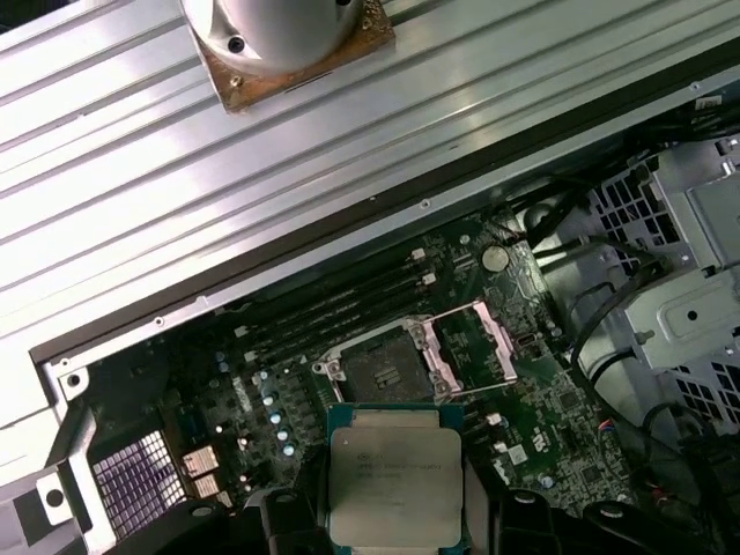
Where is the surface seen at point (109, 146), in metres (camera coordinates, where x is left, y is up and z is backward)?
(0.228, 0.120, -0.401)

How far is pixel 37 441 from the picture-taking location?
21.8 cm

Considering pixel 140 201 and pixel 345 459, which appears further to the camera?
pixel 140 201

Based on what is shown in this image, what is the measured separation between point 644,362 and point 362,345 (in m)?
0.191

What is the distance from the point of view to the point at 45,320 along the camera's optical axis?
0.395 meters

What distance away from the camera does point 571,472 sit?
350 millimetres

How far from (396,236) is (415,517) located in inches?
9.15

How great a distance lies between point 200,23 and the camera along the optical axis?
35.3cm

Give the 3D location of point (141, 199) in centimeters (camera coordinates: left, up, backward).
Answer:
(19.7, 7.2, -39.7)

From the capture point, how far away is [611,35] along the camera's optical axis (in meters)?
0.386

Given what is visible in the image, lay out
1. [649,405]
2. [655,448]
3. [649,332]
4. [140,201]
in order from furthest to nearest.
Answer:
[140,201] > [649,405] > [655,448] > [649,332]

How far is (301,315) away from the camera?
0.362 meters

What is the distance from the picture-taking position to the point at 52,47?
40.7 centimetres

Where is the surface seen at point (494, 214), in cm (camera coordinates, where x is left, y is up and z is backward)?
(-10.0, 5.3, -36.2)

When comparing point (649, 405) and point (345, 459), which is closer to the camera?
point (345, 459)

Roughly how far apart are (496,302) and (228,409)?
0.227 m

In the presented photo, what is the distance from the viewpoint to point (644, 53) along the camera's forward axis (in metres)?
0.384

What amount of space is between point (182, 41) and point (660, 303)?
43.0 centimetres

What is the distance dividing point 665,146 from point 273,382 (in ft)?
1.038

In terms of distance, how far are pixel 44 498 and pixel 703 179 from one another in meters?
0.410

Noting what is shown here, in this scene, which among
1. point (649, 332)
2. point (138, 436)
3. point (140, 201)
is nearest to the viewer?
point (649, 332)

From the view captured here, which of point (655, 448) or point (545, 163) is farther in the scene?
point (655, 448)

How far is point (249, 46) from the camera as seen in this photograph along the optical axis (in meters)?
0.360
